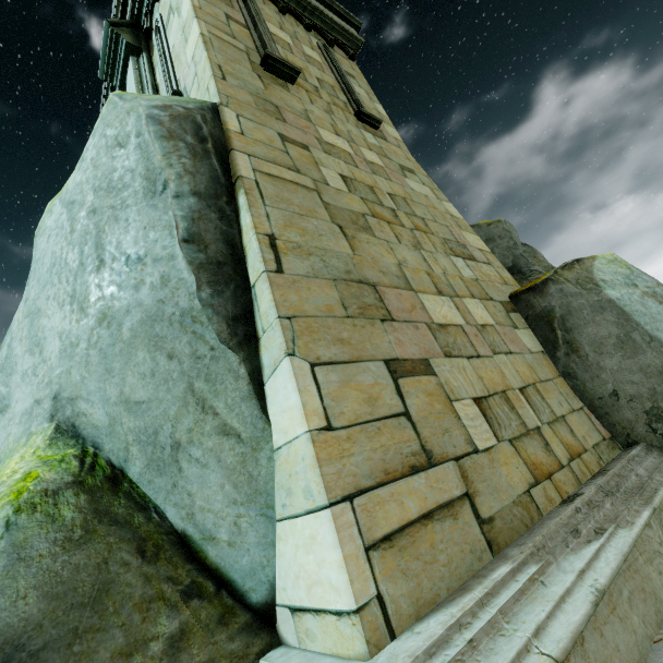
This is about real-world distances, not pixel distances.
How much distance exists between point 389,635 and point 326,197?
2.95m

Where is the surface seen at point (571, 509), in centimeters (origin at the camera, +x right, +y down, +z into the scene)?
(143, 106, 211)

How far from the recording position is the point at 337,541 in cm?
137

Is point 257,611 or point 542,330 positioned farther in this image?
point 542,330

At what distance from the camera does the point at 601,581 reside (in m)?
1.56

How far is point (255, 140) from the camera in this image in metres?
3.03

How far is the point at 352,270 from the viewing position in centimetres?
262

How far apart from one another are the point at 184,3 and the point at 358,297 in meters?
4.60

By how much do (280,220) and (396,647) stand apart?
7.69 feet

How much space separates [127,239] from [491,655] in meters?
2.78

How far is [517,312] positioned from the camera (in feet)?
13.3

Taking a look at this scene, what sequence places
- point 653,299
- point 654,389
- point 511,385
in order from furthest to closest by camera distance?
1. point 653,299
2. point 654,389
3. point 511,385

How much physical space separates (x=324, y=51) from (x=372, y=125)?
6.23 ft

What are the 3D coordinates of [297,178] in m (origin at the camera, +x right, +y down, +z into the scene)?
(-0.30, -1.34, 3.03)

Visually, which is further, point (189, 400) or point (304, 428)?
point (189, 400)

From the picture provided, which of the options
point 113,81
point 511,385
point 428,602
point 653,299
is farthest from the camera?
point 113,81

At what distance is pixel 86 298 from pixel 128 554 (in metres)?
1.57

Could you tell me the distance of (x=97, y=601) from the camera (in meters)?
1.41

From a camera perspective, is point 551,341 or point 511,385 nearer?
point 511,385

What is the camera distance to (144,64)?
5.41 meters

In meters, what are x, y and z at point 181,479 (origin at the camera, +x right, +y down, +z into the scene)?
(-0.80, 0.78, 1.85)

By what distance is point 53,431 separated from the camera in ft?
6.61

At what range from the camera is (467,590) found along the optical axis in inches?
57.8
